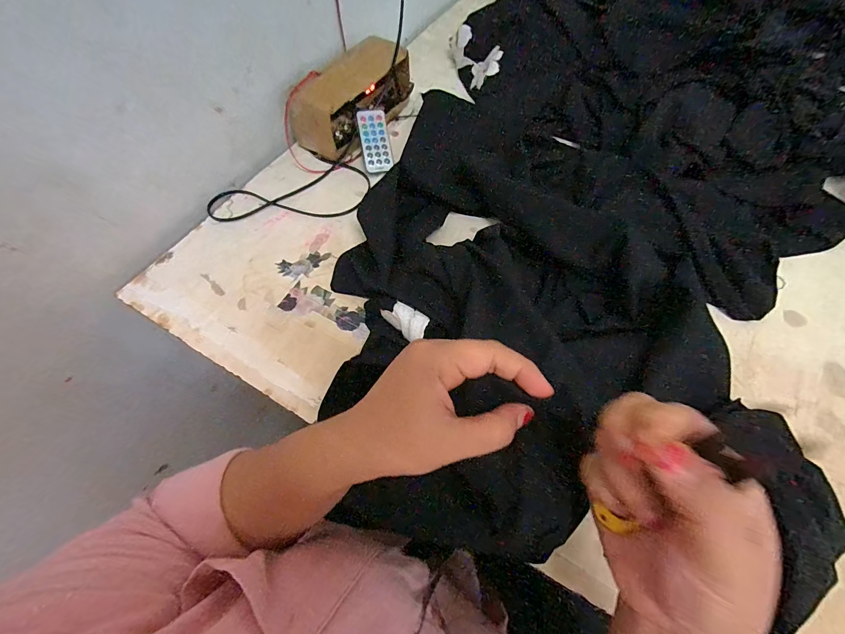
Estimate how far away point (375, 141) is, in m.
0.496
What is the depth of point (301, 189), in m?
0.480
